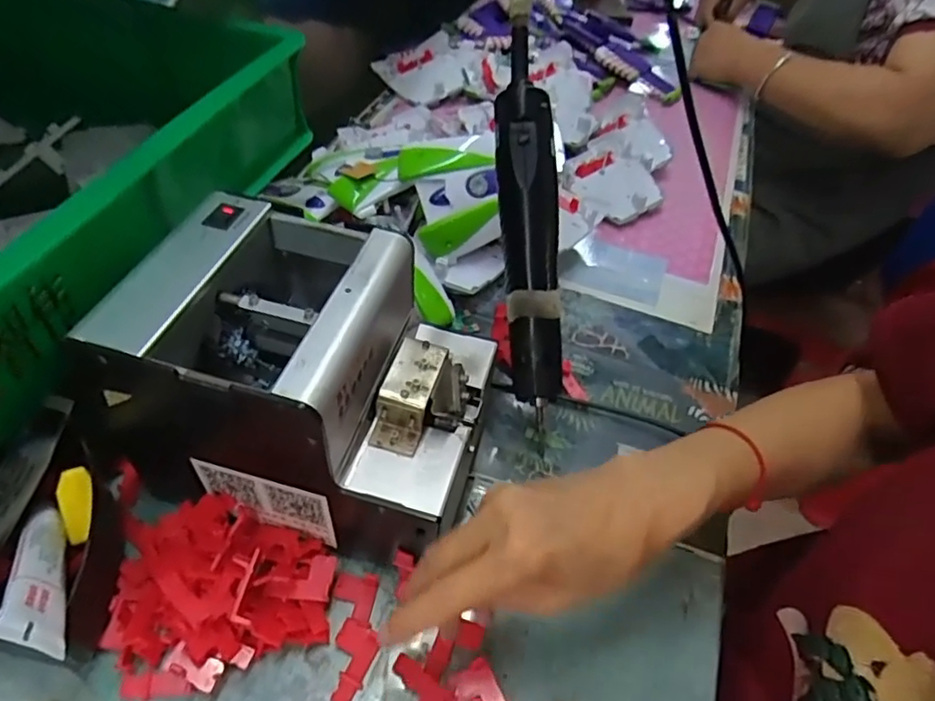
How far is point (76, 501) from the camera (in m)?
0.316
